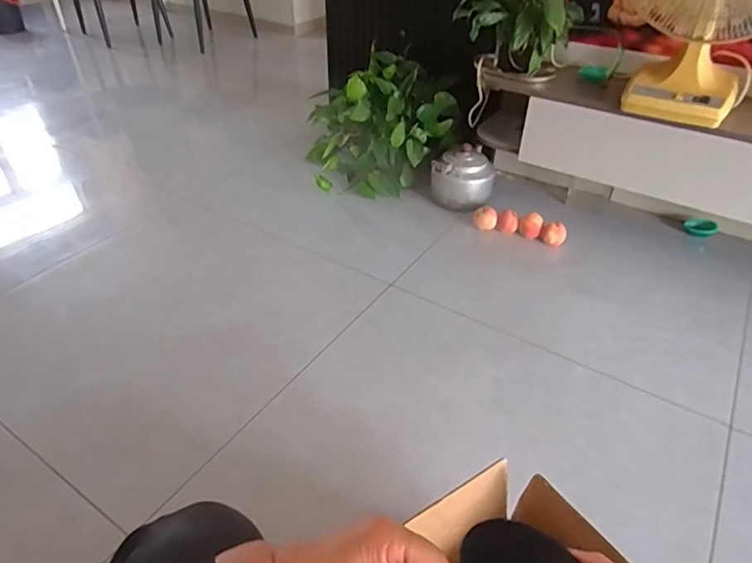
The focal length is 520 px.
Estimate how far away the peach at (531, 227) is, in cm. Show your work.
Edges: (532, 211), (531, 240)
True size ≈ 8.2 cm
Size in pixels = √((532 − 531)² + (240 − 211)²) = 29 px
Distance = focal length × true size / size in pixels = 520 × 8.2 / 29 = 147.0 cm
